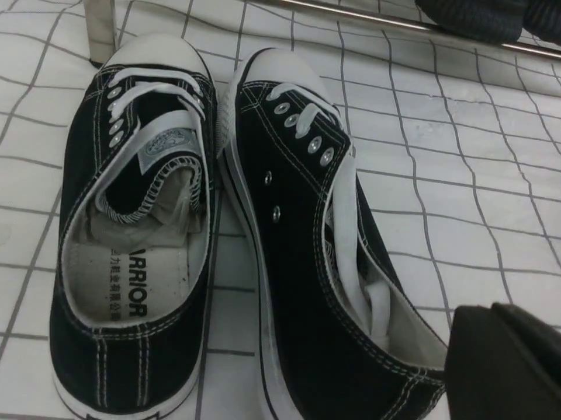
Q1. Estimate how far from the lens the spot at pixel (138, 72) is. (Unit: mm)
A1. It's 315 millimeters away.

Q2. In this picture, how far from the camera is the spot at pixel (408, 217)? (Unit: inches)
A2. 14.3 inches or so.

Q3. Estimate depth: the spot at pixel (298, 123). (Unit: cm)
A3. Its depth is about 26.8 centimeters.

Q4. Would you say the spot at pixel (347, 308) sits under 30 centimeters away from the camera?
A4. Yes.

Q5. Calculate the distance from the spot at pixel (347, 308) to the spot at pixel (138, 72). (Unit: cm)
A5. 18.9 centimeters or so.

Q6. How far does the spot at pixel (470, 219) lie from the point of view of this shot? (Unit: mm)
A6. Close to 372 millimeters.

